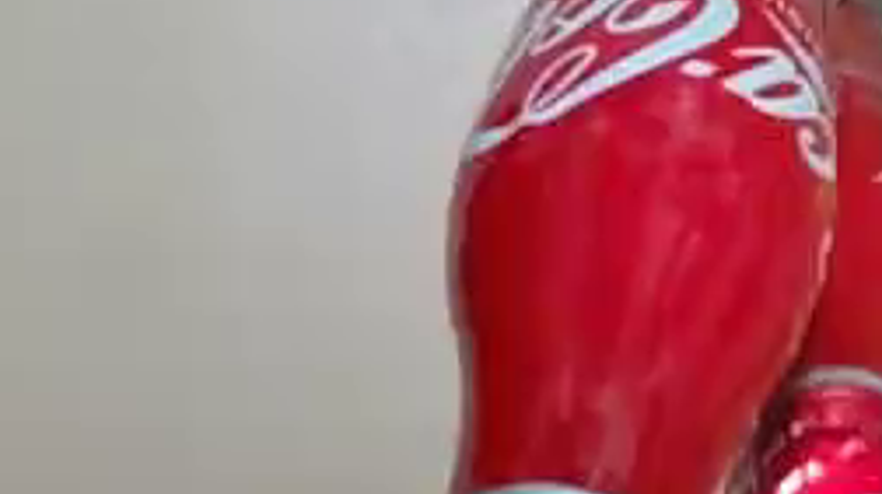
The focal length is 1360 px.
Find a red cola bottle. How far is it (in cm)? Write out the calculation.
Location: (642, 176)
Endpoints: (448, 248), (794, 361)
Size in pixels = √((794 − 448)² + (361 − 248)²) = 364 px
Physical size ≈ 4.4 cm
Depth = focal length × physical size ÷ size in pixels = 1360 × 4.4 ÷ 364 = 16.4 cm
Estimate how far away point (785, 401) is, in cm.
22.1
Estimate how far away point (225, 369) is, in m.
0.630
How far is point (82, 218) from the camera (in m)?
0.599
